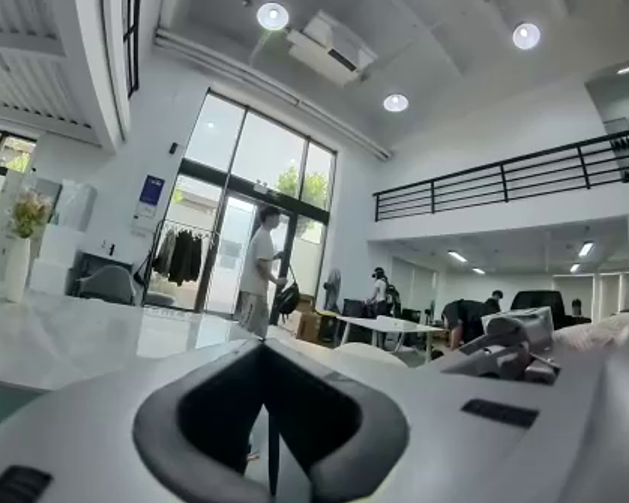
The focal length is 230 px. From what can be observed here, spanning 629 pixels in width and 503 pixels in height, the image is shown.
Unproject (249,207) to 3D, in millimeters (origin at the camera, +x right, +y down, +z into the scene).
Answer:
(-1236, -848, 4222)

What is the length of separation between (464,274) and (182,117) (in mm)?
9015

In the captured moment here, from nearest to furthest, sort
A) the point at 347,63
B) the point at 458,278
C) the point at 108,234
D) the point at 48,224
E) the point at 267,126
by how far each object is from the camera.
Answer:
1. the point at 48,224
2. the point at 108,234
3. the point at 347,63
4. the point at 267,126
5. the point at 458,278

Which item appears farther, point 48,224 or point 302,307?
point 302,307

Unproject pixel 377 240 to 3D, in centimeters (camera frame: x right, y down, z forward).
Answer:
(154.6, -24.5, 566.0)

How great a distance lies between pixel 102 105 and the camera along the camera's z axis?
1.489 metres

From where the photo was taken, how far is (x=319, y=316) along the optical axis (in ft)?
13.289

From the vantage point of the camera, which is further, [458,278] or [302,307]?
[458,278]

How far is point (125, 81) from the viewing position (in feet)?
5.385

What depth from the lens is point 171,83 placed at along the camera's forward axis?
9.805 feet

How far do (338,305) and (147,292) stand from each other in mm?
3777

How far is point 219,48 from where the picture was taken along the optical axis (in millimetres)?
3332

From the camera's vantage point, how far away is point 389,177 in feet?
18.949

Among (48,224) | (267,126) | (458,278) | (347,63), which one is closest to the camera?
(48,224)

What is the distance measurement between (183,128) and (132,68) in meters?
1.349

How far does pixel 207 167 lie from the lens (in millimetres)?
3651

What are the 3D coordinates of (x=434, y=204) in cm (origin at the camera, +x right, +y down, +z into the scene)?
(262.6, -95.3, 480.5)

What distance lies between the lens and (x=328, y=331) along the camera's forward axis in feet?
13.719

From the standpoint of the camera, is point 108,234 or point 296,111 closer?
point 108,234

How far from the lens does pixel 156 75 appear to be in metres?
2.798

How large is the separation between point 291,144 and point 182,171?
2.609 metres

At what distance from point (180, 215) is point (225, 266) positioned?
1.226m

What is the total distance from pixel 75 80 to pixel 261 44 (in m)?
3.431
